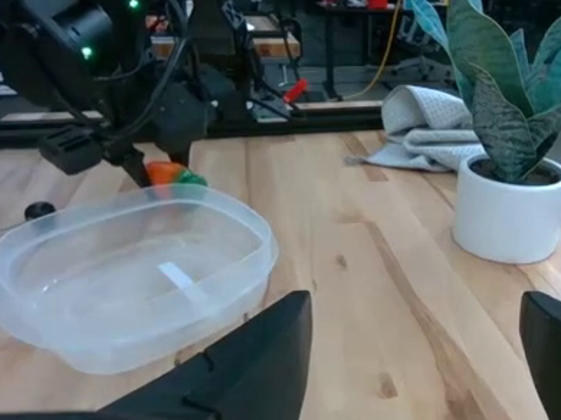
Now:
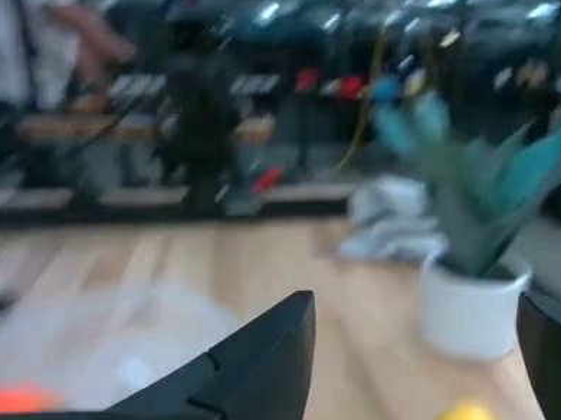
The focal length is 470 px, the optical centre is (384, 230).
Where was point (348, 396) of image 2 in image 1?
[384, 294]
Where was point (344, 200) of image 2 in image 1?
[376, 109]
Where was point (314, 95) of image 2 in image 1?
[341, 9]
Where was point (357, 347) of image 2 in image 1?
[391, 250]
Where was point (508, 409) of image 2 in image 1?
hidden
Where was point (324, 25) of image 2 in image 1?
out of view
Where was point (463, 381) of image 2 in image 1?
[500, 282]
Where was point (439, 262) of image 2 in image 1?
[476, 163]
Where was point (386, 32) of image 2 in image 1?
out of view
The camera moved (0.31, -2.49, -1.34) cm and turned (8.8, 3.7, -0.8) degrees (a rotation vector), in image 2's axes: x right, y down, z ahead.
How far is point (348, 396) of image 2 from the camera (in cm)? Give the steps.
In image 1: (384, 294)
Lens distortion: small
Without the rotation = (384, 294) rotated by (-8.8, -3.7, 0.8) degrees = (352, 370)
Disparity in y = 370 - 396 = -26 px
Pixels from centre = 370 - 230 = 140 px
Depth = (focal length * move down - pixels from centre * move ahead) / disparity = (470 * (-2.49) - 140 * (-1.34)) / (-26) = (-1170.3 - (-187.6)) / (-26) = -982.7 / (-26) = 37.8 cm
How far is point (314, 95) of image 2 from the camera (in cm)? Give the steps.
In image 1: (341, 9)
Lens distortion: small
Without the rotation = (341, 9) rotated by (-8.8, -3.7, 0.8) degrees = (316, 90)
Disparity in y = 90 - 95 = -5 px, too small to triangulate
Estimated depth ~ 440.7 cm
